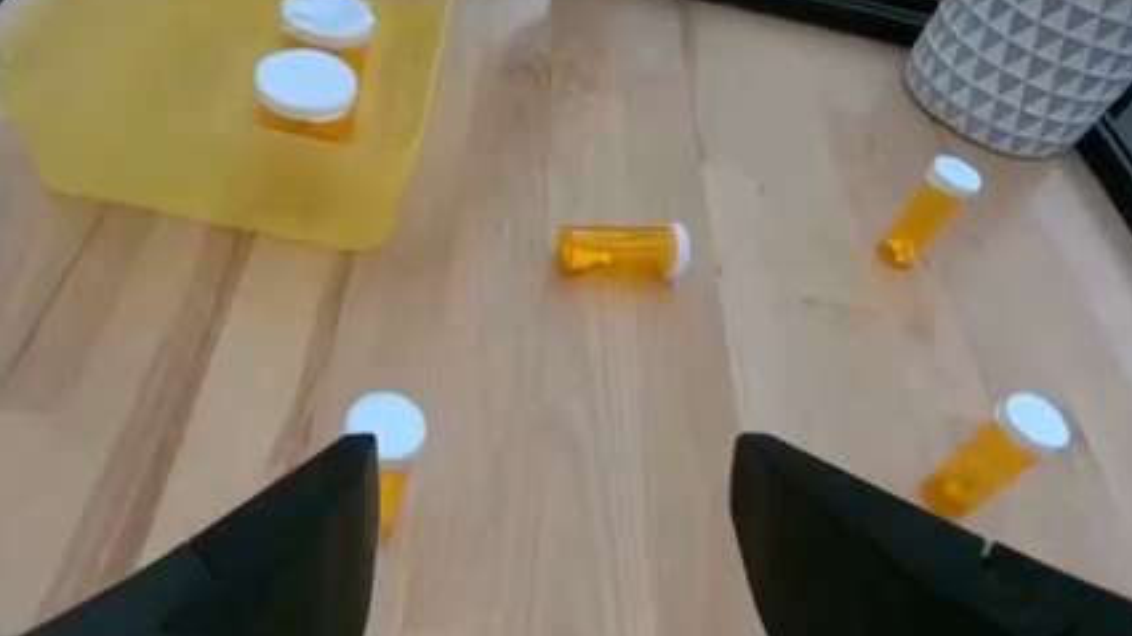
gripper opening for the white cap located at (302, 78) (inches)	1.7
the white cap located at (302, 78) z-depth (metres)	0.384
